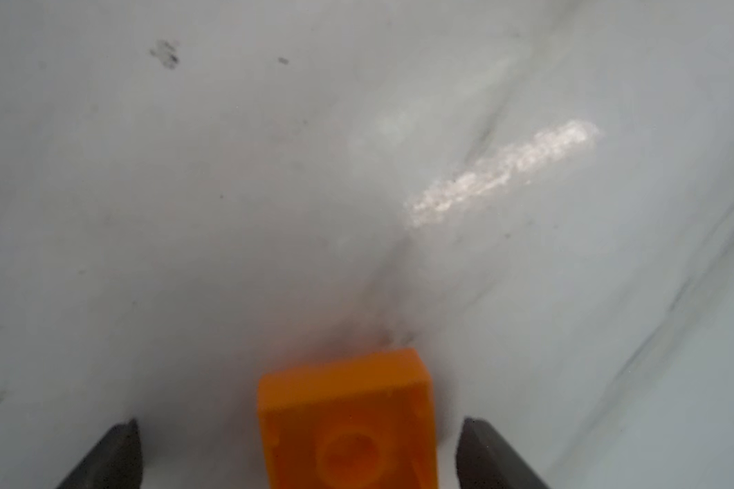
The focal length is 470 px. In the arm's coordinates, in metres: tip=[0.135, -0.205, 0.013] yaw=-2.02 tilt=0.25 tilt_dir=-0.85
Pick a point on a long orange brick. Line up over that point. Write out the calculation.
Long orange brick: pixel (352, 485)
Going straight down, the gripper lands at: (303, 449)
Offset right in the image: about 0.008 m
Offset up in the image: about 0.004 m
Image right, in the arm's axes = (cos(yaw), sin(yaw)) = (cos(-2.02), sin(-2.02)) = (-0.434, -0.901)
Image up, in the arm's axes = (-sin(yaw), cos(yaw)) = (0.901, -0.434)
Move = offset right * image right + offset up * image up = 0.008 * (-0.434, -0.901) + 0.004 * (0.901, -0.434) = (0.000, -0.009) m
New position = tip + move = (0.135, -0.205) + (0.000, -0.009) = (0.135, -0.214) m
Length of the move = sqrt(0.000^2 + (-0.009)^2) = 0.009 m
Lined up to begin with (within 0.02 m)? 0.009 < 0.02, so yes
